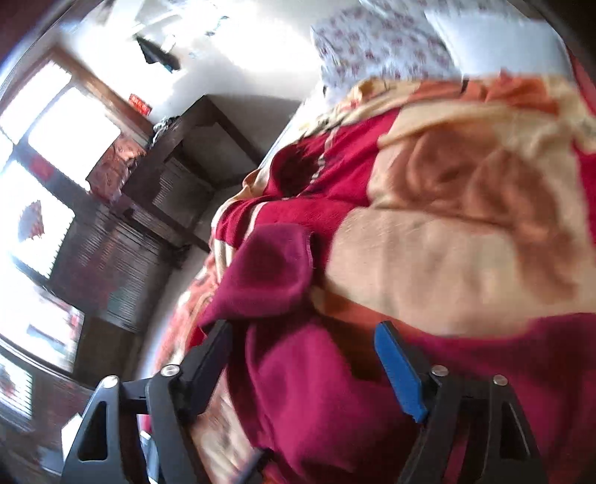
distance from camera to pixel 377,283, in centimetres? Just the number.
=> 13.3
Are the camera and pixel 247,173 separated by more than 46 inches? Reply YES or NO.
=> YES
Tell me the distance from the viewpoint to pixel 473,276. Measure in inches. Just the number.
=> 3.9
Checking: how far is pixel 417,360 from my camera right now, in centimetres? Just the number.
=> 7.6
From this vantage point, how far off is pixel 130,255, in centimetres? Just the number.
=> 174.7
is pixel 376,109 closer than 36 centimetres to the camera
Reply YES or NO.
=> YES
